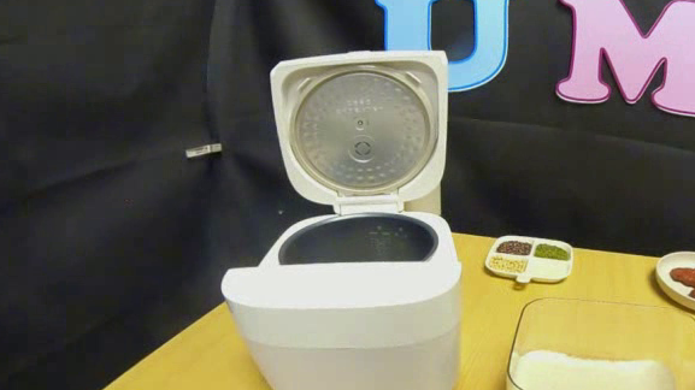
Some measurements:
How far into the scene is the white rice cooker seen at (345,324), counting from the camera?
The white rice cooker seen at (345,324) is at a depth of 30.1cm.

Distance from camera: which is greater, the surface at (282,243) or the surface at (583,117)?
Comparing the surface at (583,117) and the surface at (282,243), the more distant object is the surface at (583,117).

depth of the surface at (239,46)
Measured from the camera, the surface at (239,46) is 97.1cm away.

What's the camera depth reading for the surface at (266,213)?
The distance between the lens and the surface at (266,213) is 108.4cm.

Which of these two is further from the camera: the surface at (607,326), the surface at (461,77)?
Of the two, the surface at (607,326) and the surface at (461,77), the farther is the surface at (461,77).

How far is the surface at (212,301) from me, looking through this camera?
The distance between the lens and the surface at (212,301) is 105.2cm.

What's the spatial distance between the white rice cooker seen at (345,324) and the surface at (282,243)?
As the crow flies, the white rice cooker seen at (345,324) to the surface at (282,243) is 22.8cm.

